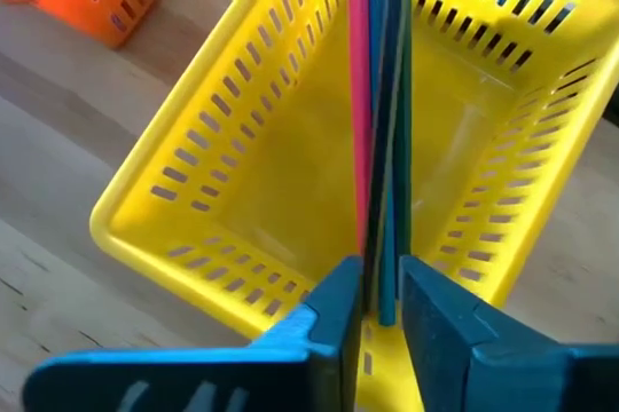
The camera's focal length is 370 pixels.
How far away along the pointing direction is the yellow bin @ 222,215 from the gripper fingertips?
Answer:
5.3 cm ahead.
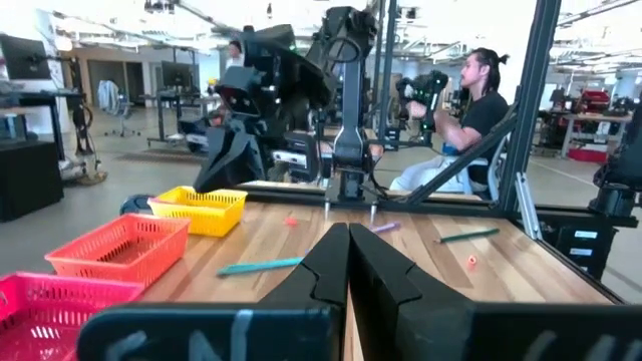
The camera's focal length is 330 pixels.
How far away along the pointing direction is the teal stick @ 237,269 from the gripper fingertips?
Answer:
31.2 cm ahead.
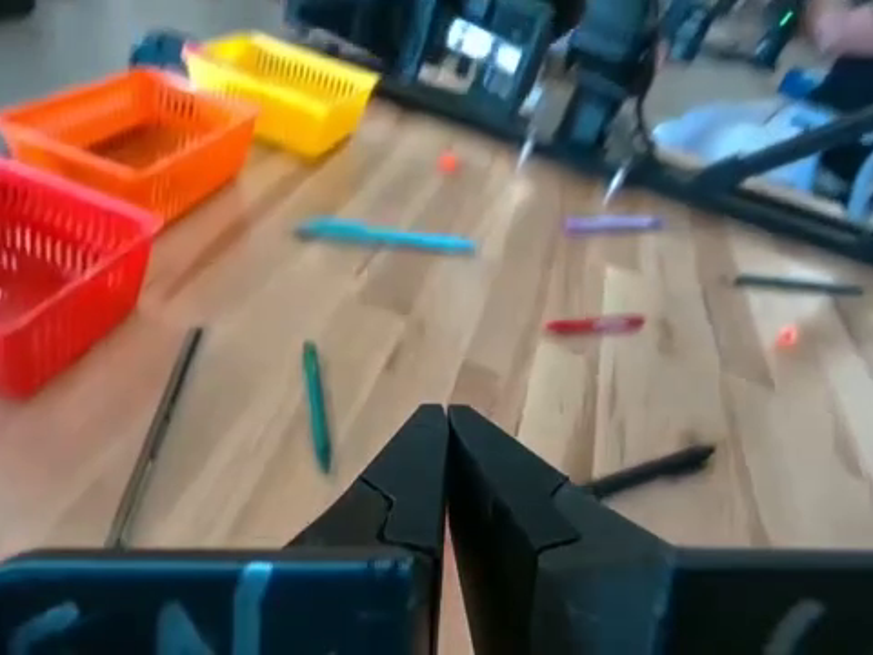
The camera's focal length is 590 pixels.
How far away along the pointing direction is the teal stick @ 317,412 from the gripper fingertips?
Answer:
18.2 cm ahead.
